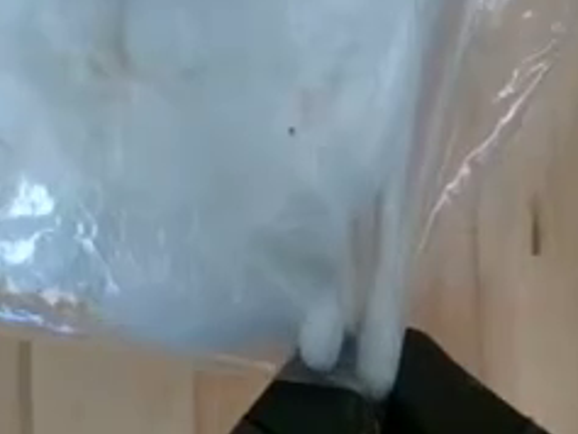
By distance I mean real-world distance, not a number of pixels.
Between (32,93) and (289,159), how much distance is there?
3.0 centimetres

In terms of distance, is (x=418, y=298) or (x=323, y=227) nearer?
(x=323, y=227)

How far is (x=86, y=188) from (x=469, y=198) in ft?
0.48

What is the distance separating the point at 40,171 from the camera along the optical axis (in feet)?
0.29

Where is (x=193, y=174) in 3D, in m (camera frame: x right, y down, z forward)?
(-0.010, -0.005, 0.086)

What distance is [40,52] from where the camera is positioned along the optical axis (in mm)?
88

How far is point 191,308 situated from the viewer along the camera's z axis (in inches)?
3.38

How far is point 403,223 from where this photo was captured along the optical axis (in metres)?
0.09

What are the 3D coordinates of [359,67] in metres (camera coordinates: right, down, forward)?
(0.008, -0.016, 0.086)

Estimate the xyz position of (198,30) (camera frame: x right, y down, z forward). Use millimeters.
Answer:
(-10, -21, 87)

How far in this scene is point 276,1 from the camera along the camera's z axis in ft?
0.28

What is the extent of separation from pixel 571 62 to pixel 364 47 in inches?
5.87

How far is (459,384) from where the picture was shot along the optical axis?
8.4 cm

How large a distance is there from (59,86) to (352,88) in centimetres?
3.2

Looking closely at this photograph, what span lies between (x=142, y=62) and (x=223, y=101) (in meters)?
0.01

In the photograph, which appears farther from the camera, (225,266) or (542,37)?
(542,37)

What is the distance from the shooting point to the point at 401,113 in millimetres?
86

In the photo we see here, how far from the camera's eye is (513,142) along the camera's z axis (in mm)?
216

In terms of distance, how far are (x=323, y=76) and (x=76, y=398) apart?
0.514 ft

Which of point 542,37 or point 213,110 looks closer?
point 213,110

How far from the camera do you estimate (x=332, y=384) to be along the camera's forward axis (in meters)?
0.09
